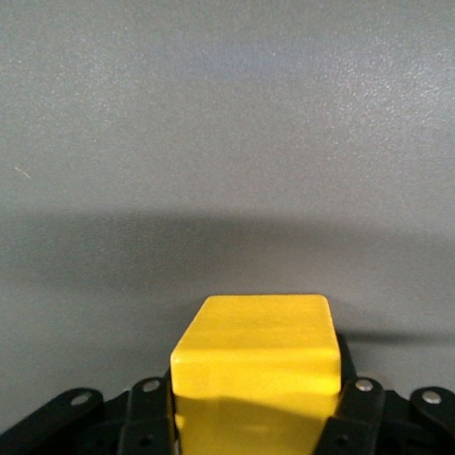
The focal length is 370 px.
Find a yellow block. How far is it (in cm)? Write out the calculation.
Location: (256, 379)
Endpoints: (172, 374), (339, 374)
Size in the image = 339 - 172 = 167 px
True size ≈ 4.8 cm
Depth = focal length × true size / size in the image = 370 × 4.8 / 167 = 10.6 cm
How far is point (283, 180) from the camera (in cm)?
14.5
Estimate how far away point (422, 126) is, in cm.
14.2
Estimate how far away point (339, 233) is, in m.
0.148
